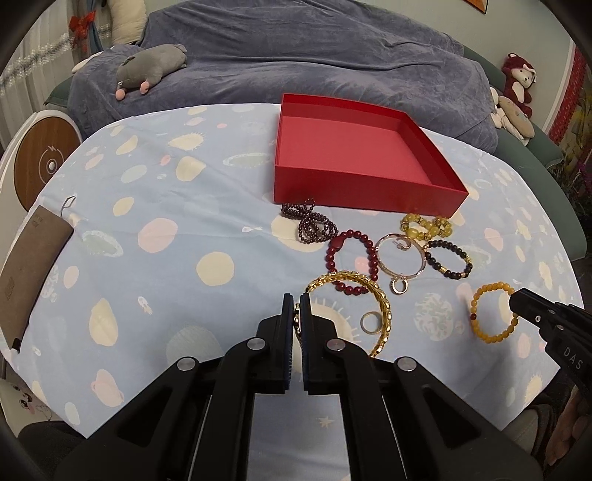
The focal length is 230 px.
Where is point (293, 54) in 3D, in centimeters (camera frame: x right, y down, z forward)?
(-1.7, -96.2, 88.8)

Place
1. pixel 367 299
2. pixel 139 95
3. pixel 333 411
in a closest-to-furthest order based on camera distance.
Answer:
pixel 333 411
pixel 367 299
pixel 139 95

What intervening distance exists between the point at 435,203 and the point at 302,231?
0.170 meters

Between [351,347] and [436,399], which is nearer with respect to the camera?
[436,399]

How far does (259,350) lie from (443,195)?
261 mm

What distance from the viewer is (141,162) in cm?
27.9

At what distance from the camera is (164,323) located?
0.156 metres

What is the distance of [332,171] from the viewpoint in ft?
0.682

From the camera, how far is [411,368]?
0.062 m

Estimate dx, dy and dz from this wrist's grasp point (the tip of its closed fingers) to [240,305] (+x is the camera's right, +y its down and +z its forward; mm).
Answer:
(-45, 18, 46)

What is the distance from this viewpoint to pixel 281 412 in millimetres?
129

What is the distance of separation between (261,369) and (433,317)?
0.183 meters

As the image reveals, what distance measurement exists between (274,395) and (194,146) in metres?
0.341

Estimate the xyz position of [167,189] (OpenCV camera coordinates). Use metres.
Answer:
(-0.160, -0.064, 0.246)

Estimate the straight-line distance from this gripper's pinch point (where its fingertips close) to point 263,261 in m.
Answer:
0.079

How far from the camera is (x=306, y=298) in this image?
11.9cm

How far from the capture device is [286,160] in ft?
0.964

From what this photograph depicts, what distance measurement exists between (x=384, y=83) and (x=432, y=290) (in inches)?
42.56

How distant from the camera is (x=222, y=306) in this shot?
0.174 meters

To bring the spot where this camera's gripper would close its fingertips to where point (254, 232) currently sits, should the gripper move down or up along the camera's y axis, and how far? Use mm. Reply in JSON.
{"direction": "up", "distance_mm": 42}

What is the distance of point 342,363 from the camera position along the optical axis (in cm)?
7.0

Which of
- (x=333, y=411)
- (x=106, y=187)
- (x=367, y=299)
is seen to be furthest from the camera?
(x=106, y=187)

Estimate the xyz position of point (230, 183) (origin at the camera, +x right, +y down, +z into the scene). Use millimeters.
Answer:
(-77, -67, 254)

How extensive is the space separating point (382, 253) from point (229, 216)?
0.160m

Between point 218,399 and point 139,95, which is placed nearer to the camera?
point 218,399

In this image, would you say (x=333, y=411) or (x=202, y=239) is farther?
(x=202, y=239)

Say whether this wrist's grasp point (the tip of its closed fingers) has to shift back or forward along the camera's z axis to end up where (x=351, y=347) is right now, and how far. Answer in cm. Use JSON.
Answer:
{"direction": "back", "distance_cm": 5.4}
